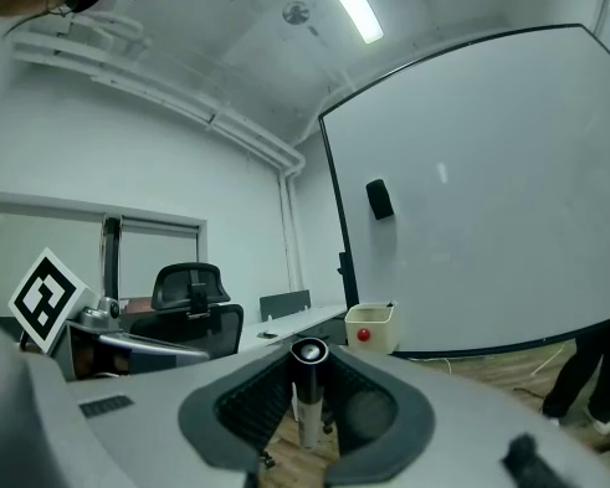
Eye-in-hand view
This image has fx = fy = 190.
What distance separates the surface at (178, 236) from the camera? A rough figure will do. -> 162 centimeters
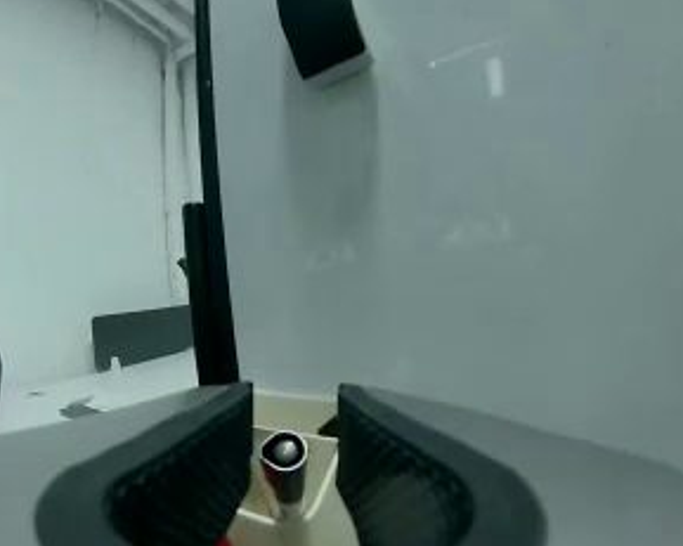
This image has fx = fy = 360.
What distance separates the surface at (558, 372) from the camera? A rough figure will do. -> 20 centimeters
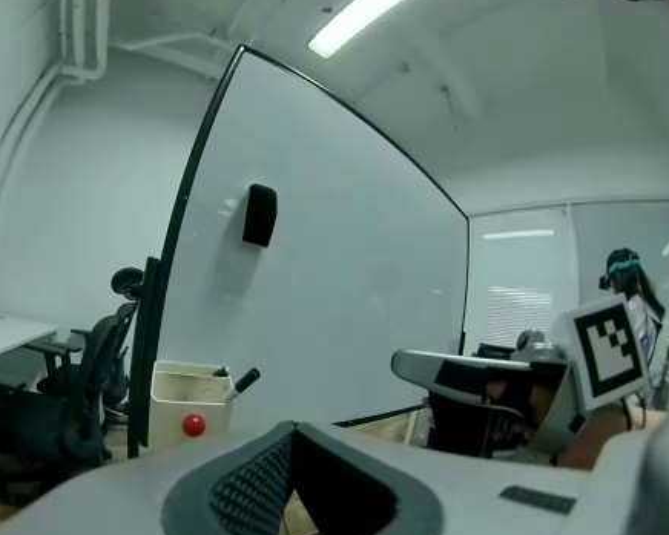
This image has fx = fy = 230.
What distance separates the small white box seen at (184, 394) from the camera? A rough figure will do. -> 26 centimeters
